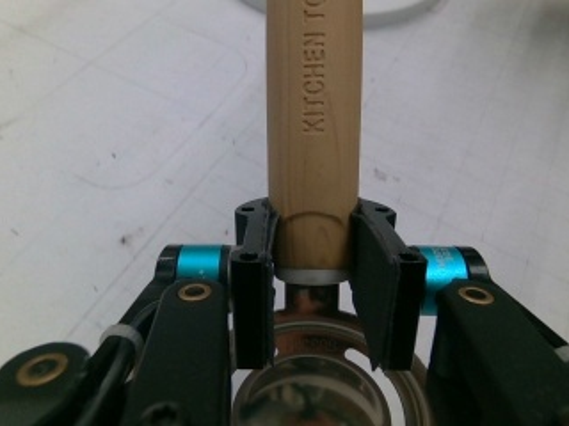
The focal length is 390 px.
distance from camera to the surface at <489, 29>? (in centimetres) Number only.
31.8
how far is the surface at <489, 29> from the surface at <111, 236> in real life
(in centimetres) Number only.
32.8
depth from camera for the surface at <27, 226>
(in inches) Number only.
7.8
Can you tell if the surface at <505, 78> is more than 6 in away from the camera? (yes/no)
Yes
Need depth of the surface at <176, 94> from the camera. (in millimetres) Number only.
256
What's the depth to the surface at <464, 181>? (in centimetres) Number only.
23.1
